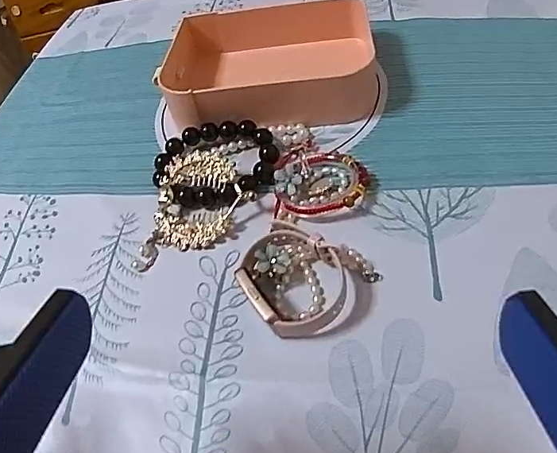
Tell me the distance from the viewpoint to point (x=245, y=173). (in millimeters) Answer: about 362 millimeters
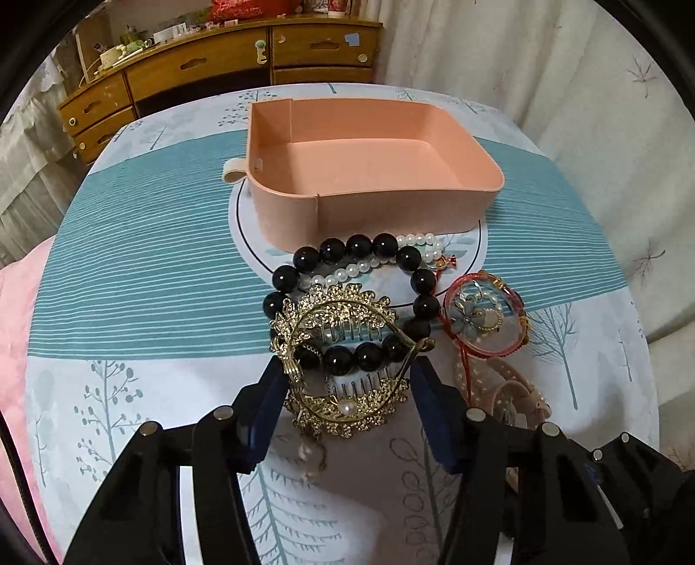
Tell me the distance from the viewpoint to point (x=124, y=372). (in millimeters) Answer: about 118 millimeters
